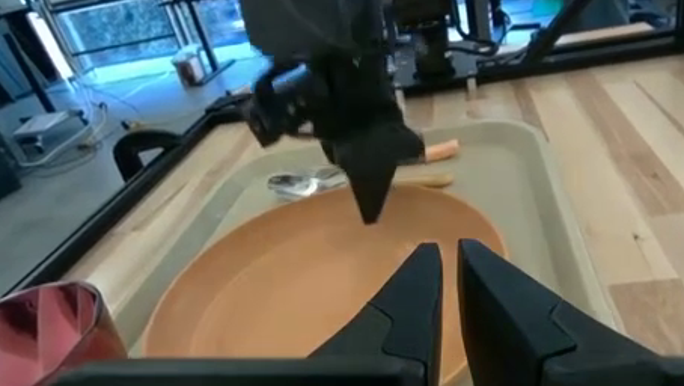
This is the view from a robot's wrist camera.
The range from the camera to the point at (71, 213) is 302 cm.
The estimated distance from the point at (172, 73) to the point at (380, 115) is 536 cm.
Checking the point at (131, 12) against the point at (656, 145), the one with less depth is the point at (656, 145).
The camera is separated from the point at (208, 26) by 487 cm.
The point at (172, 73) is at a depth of 524 cm.
